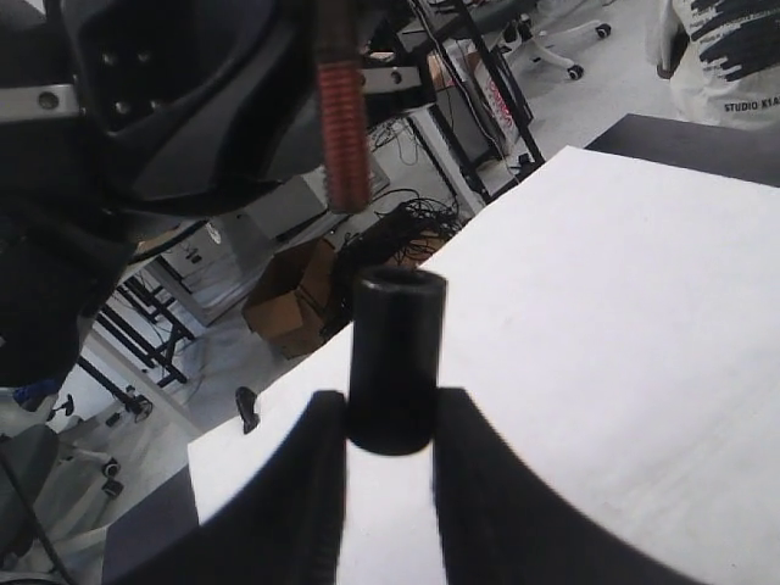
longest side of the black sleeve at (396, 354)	3.5 centimetres
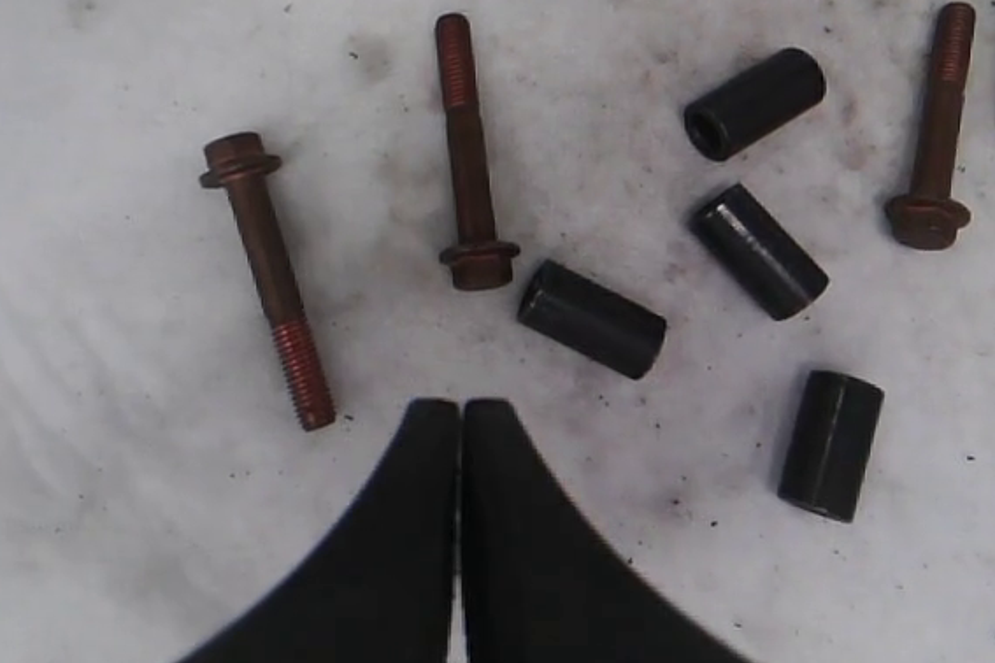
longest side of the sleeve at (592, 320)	3.6 centimetres
